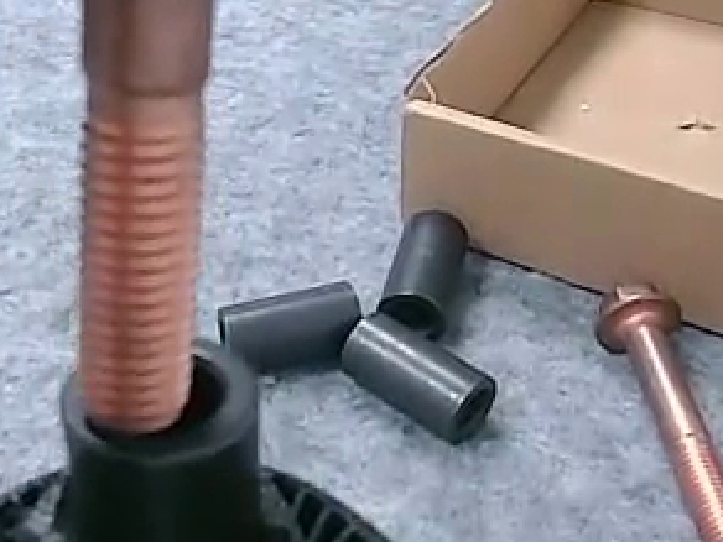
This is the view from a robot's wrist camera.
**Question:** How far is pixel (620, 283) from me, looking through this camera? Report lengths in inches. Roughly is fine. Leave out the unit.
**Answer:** 11

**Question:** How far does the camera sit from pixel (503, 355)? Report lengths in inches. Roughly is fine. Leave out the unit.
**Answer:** 11

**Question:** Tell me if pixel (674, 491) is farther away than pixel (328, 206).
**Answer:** nope

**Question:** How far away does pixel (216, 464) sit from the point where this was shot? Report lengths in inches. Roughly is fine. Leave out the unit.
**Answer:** 4

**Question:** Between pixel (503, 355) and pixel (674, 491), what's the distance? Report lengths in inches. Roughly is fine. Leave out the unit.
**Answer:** 2

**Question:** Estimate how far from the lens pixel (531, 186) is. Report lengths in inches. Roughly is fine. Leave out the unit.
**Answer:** 11

